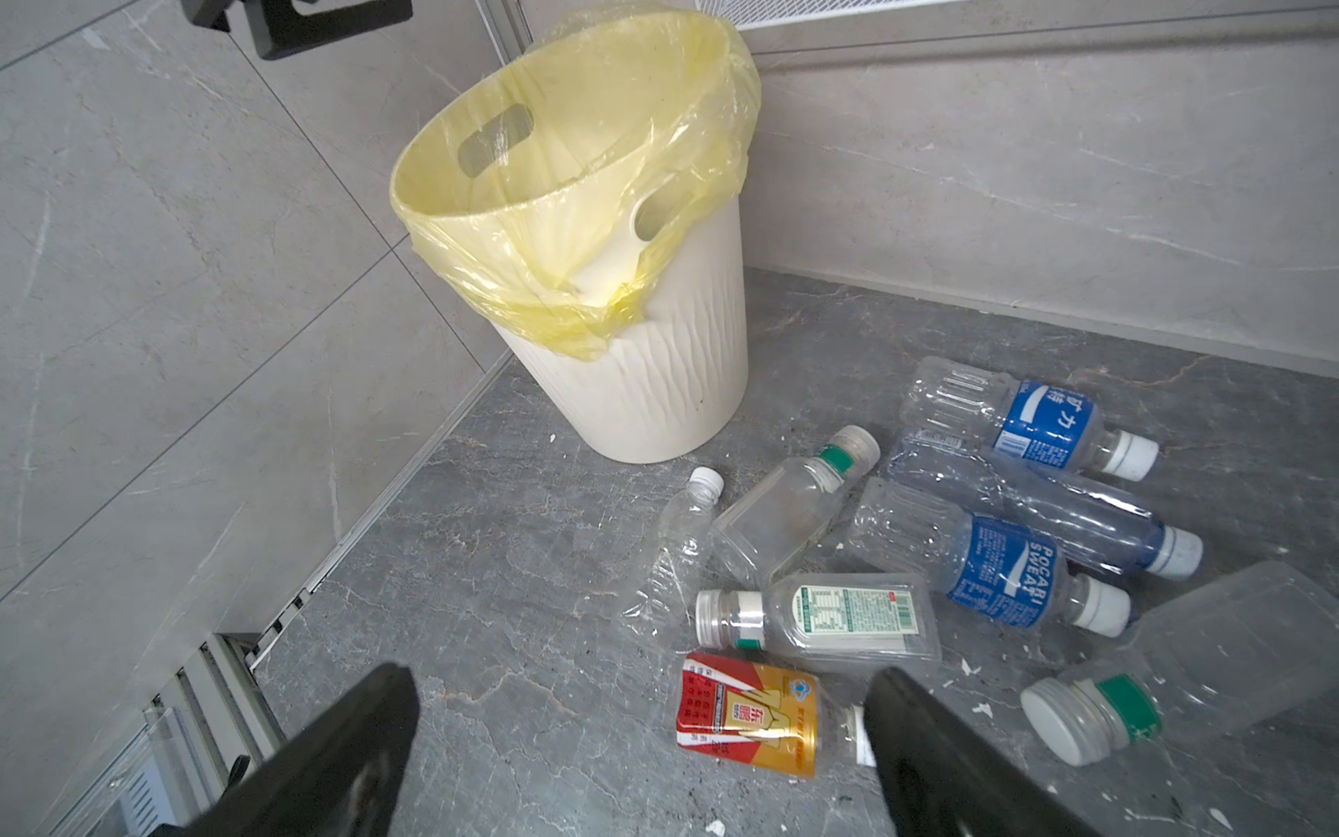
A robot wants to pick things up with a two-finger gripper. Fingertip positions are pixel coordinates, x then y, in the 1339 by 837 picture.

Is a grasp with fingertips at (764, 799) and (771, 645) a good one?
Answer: No

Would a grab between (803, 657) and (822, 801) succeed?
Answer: No

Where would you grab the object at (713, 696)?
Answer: [[735, 649], [765, 792]]

